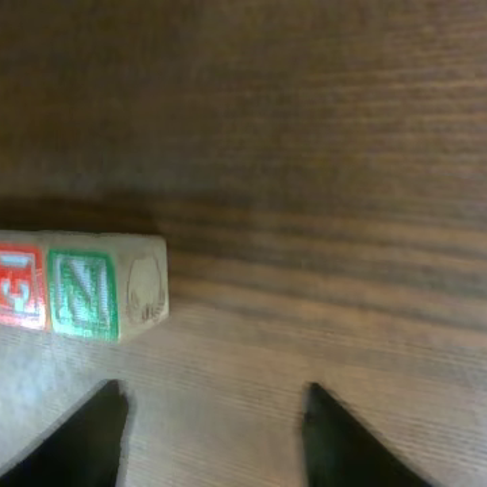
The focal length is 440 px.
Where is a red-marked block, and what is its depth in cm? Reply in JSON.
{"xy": [12, 261], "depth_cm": 15.5}
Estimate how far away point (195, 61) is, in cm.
14.9
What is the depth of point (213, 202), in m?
0.153
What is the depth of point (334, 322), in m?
0.140
